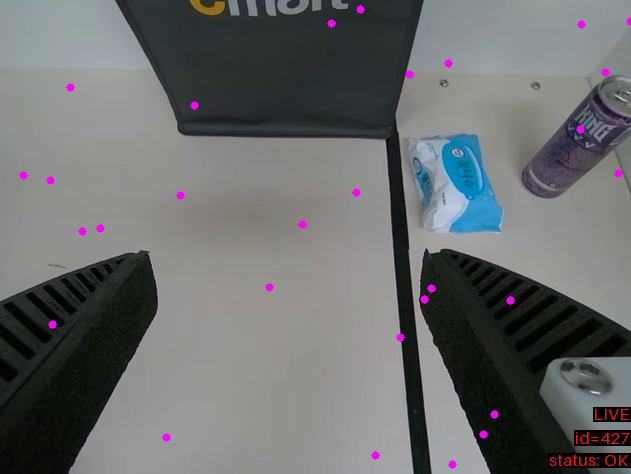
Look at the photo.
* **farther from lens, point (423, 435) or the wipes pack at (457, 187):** The wipes pack at (457, 187).
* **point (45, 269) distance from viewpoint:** 17.9 in.
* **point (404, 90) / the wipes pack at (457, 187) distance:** 8.6 in.
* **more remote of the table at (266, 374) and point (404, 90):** Point (404, 90).
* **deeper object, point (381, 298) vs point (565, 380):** Point (381, 298).
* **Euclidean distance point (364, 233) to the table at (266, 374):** 7.8 in.
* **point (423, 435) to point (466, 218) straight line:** 9.4 in.
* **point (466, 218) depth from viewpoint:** 17.6 in.
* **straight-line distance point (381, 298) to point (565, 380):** 15.2 in.
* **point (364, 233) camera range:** 18.8 in.
